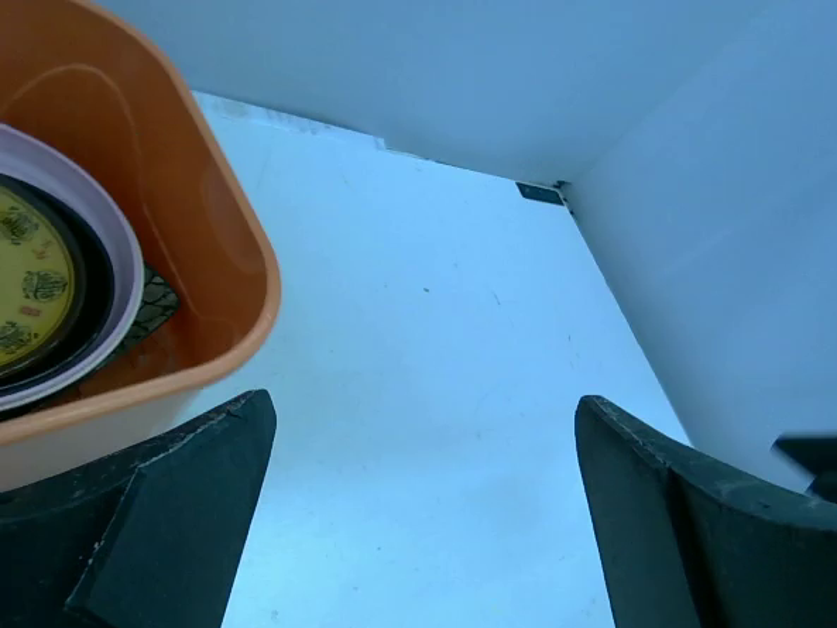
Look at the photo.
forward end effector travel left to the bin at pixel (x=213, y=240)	19.8 cm
